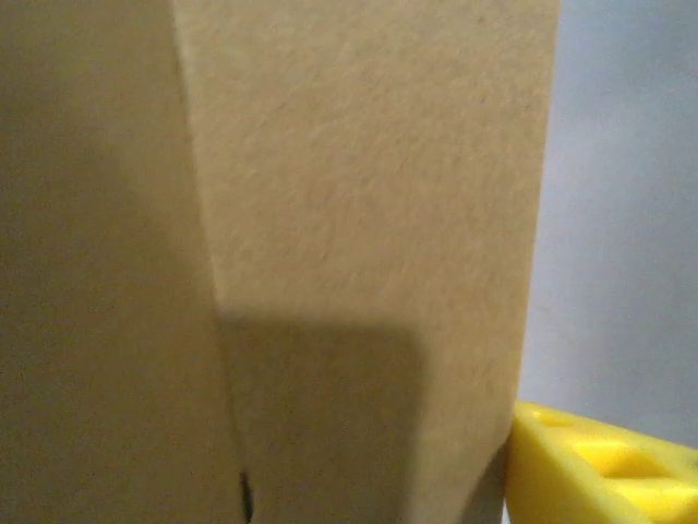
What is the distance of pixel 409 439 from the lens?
0.072 metres

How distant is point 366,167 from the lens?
2.44 inches

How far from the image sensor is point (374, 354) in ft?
0.223

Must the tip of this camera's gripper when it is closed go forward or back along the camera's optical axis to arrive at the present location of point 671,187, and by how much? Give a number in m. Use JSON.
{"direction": "forward", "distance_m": 0.131}

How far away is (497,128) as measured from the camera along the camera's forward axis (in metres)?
0.062

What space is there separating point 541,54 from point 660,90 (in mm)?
235

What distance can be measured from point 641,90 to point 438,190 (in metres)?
0.256

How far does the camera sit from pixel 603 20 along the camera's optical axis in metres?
0.276

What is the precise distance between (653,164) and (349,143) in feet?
0.804

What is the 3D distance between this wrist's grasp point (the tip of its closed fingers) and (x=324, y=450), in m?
0.023

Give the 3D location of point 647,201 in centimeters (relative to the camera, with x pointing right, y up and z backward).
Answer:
(16.7, 3.4, -23.8)

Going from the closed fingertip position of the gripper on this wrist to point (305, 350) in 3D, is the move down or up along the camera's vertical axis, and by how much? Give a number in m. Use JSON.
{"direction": "up", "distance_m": 0.021}

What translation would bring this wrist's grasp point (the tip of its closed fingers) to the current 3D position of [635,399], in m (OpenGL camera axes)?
(0.158, -0.042, -0.143)

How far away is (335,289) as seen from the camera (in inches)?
2.57

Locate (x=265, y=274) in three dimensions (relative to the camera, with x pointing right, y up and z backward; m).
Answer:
(-0.013, -0.002, -0.065)

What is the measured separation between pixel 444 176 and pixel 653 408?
0.238 m

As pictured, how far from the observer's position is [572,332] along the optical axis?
0.935ft

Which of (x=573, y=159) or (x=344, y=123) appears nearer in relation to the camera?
(x=344, y=123)

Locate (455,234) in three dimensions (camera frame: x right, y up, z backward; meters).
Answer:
(0.016, 0.004, -0.065)

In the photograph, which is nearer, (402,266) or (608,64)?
(402,266)

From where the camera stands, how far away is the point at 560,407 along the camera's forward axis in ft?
0.952

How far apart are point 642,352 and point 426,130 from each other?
0.784 feet

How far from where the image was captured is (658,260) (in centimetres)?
22.9

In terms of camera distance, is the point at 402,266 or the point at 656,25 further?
the point at 656,25

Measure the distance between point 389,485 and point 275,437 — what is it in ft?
0.072

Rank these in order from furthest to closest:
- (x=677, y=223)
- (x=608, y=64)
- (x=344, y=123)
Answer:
(x=608, y=64), (x=677, y=223), (x=344, y=123)

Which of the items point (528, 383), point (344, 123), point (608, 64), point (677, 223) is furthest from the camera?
point (528, 383)
